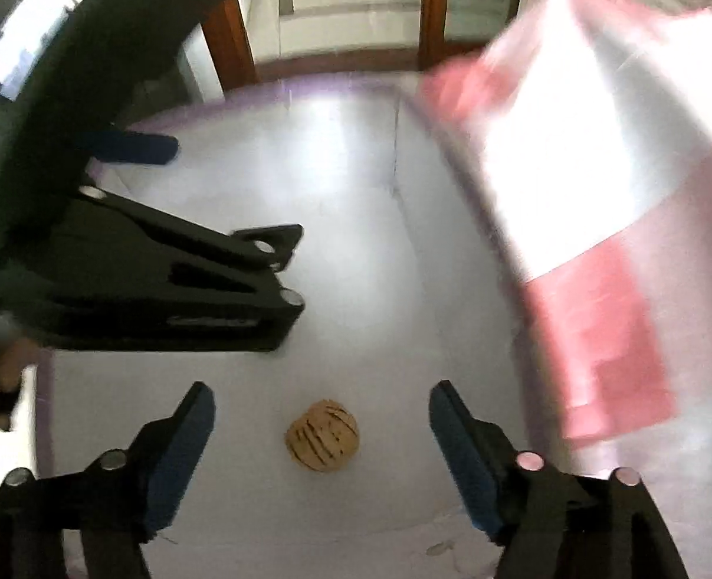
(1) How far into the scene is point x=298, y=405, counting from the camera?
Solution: 9.5 in
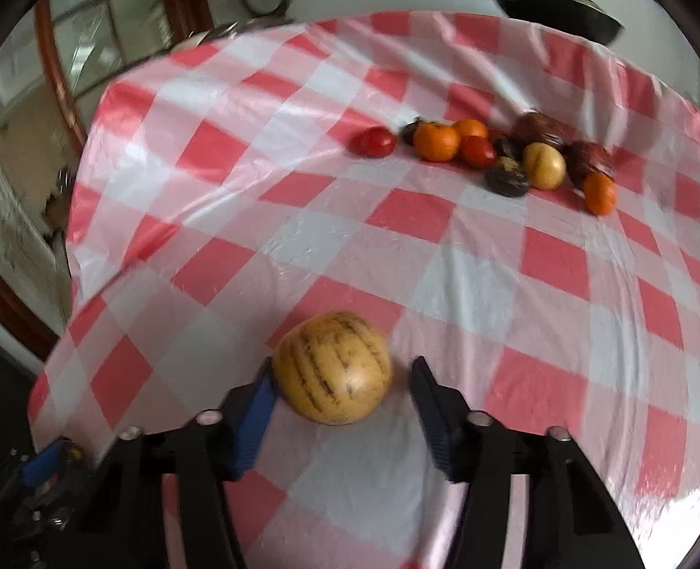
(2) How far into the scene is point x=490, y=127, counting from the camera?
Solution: 10.9 in
